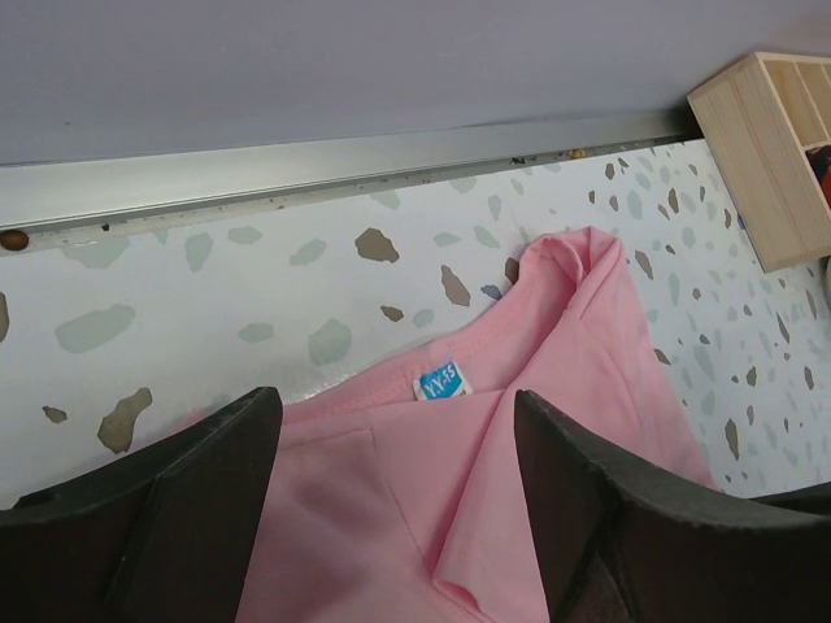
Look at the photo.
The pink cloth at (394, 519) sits 0.060 m from the gripper's fingertips.
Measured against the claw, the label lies right.
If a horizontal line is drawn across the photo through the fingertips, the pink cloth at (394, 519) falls below it.
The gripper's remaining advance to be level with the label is 0.037 m.
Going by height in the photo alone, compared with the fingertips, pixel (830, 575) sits lower.
